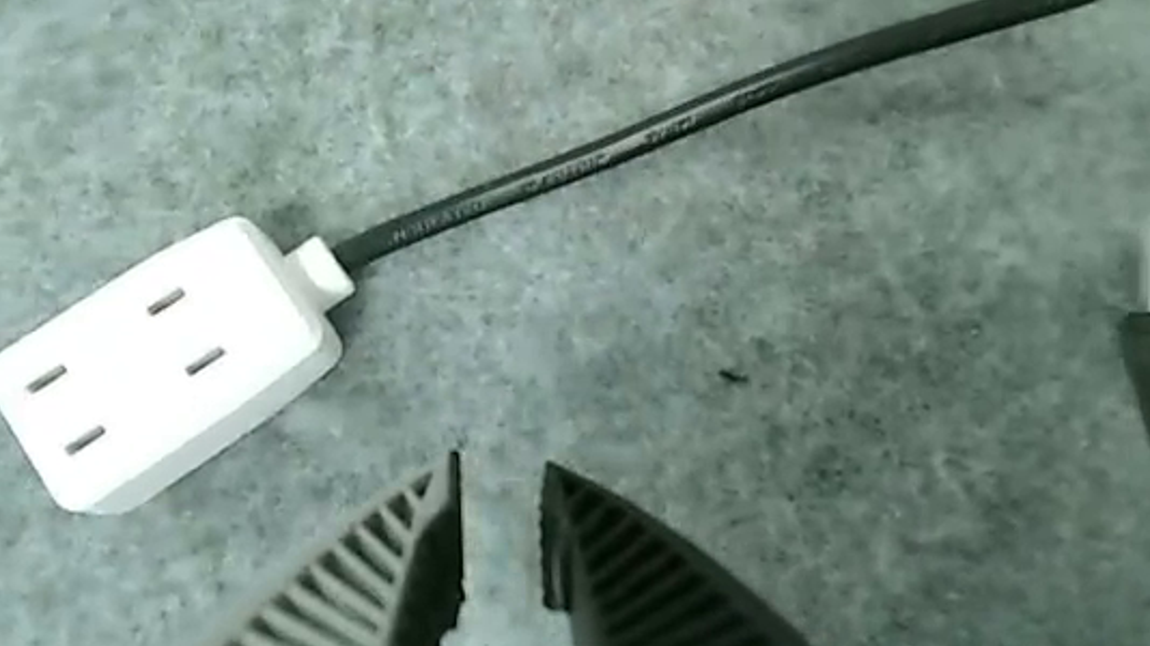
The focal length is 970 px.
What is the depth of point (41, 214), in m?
0.187
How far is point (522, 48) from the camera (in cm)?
17.7
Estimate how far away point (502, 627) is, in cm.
16.2
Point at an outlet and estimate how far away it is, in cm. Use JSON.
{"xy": [143, 380], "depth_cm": 15.5}
